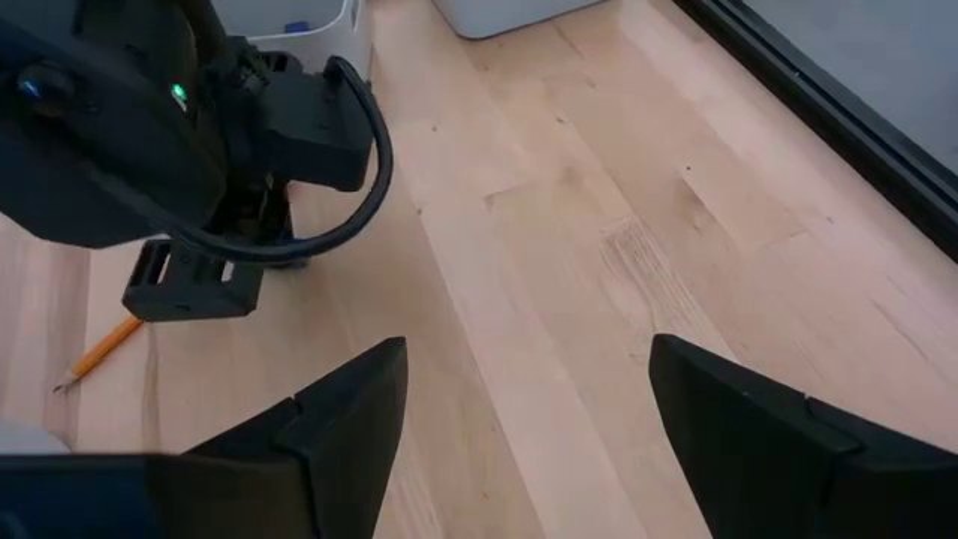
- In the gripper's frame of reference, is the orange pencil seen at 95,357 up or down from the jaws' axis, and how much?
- 10.1 cm down.
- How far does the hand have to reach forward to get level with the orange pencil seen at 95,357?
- Approx. 16.8 cm.
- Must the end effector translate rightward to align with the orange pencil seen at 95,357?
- No.
